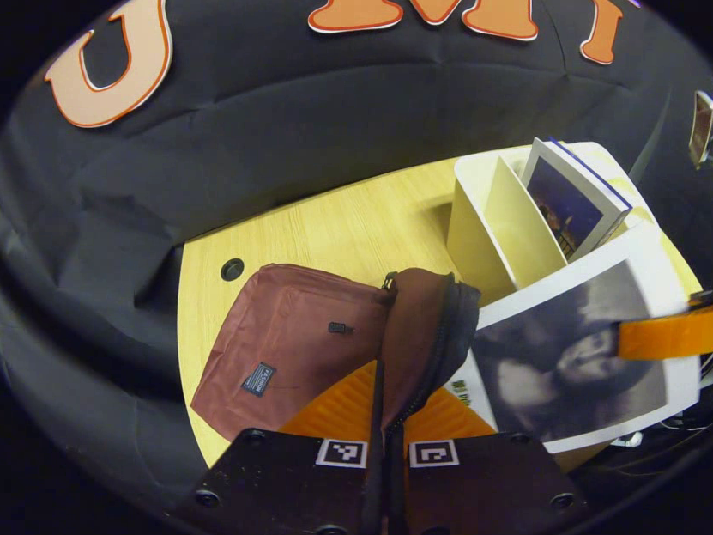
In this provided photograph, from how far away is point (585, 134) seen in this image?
1.710 ft

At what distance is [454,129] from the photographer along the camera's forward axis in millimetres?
457

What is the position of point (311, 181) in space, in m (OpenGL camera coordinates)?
(-0.093, 0.192, -0.515)

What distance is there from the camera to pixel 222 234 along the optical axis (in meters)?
0.565

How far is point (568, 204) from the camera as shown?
25.9cm

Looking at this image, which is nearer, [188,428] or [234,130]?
[234,130]

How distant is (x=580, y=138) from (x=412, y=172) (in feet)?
1.959

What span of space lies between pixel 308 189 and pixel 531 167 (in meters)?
0.415

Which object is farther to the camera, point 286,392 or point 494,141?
point 494,141

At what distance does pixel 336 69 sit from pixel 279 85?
0.083m

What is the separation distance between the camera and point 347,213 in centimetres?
54.4

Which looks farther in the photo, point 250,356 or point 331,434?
point 250,356

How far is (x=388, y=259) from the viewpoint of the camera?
472 mm

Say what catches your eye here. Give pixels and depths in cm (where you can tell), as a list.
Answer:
- grey cover [571,364]
- maroon schoolbag [287,347]: 36.1 cm
- bookshelf [493,227]
- wooden table [347,227]: 52.6 cm

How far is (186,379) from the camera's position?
39.5 cm

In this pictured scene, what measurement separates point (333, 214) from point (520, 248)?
362 mm

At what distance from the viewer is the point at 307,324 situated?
375 mm

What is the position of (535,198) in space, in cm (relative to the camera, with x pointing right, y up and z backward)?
(25.6, 11.2, -32.2)
